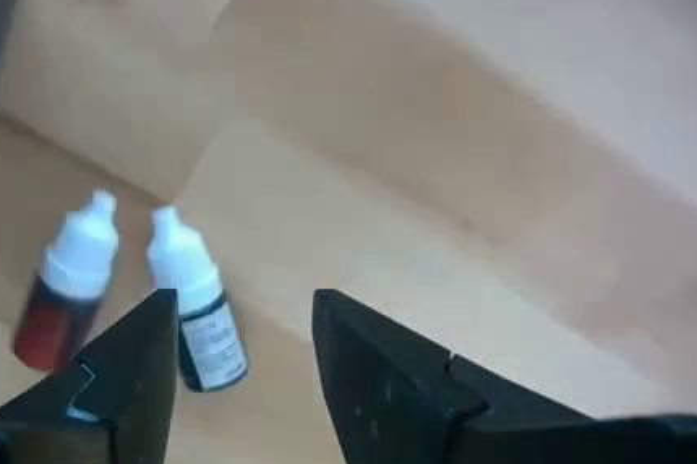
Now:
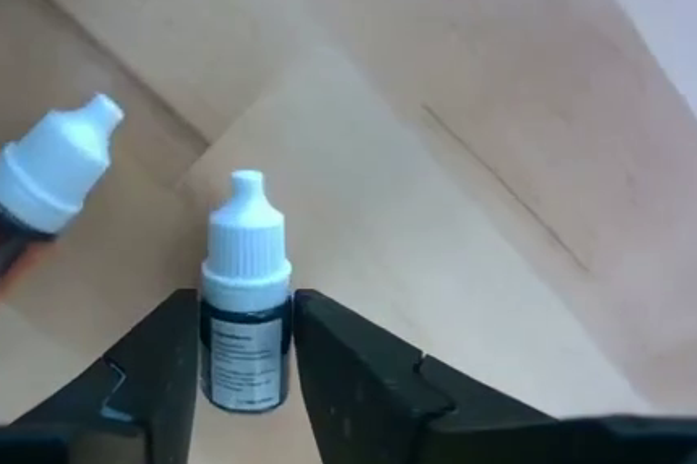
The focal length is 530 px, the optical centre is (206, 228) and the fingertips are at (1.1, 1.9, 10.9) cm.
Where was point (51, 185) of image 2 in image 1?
[84, 266]
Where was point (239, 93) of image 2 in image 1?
[179, 162]
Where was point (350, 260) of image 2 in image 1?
[293, 259]
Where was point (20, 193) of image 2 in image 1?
[66, 279]
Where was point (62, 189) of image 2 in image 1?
[92, 266]
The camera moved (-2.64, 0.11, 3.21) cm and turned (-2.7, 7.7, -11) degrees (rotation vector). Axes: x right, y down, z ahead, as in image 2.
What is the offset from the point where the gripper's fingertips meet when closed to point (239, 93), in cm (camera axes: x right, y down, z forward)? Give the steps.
Same point in image 1: (179, 162)
Lens distortion: small
With the camera's turn undone = (179, 162) rotated by (2.7, -7.7, 11) degrees = (123, 124)
Shift in x = 123 - 239 = -116 px
Pixels from centre = 123 - 206 = -83 px
Depth = (focal length * move right - pixels from centre * move ahead) / shift = (530 * (-2.64) - (-83) * 3.21) / (-116) = (-1399.2 - (-266.43)) / (-116) = -1132.77 / (-116) = 9.8 cm
Right of the camera = (x - centre x) * depth / focal length = (239 - 206) * 9.8 / 530 = 0.6 cm
Down from the camera = (y - centre y) * depth / focal length = (93 - 228) * 9.8 / 530 = -2.5 cm
Offset = (right, down, depth) - fingertips = (0.6, -2.5, 9.8) - (1.1, 1.9, 10.9) = (-0.5, -4.4, -1.1) cm
Between the fingers? no
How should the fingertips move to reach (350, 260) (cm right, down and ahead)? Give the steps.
Same point in image 1: (293, 259)
Lens distortion: small
With the camera's turn undone = (293, 259) rotated by (2.7, -7.7, 11) degrees = (216, 243)
Shift in x = 216 - 350 = -134 px
Pixels from centre = 216 - 206 = 10 px
Depth = (focal length * move right - pixels from centre * move ahead) / shift = (530 * (-2.64) - 10 * 3.21) / (-134) = (-1399.2 - 32.1) / (-134) = -1431.3 / (-134) = 10.7 cm
Right of the camera = (x - centre x) * depth / focal length = (350 - 206) * 10.7 / 530 = 2.9 cm
Down from the camera = (y - centre y) * depth / focal length = (260 - 228) * 10.7 / 530 = 0.6 cm
Offset = (right, down, depth) - fingertips = (2.9, 0.6, 10.7) - (1.1, 1.9, 10.9) = (1.8, -1.3, -0.2) cm
Between the fingers? maybe
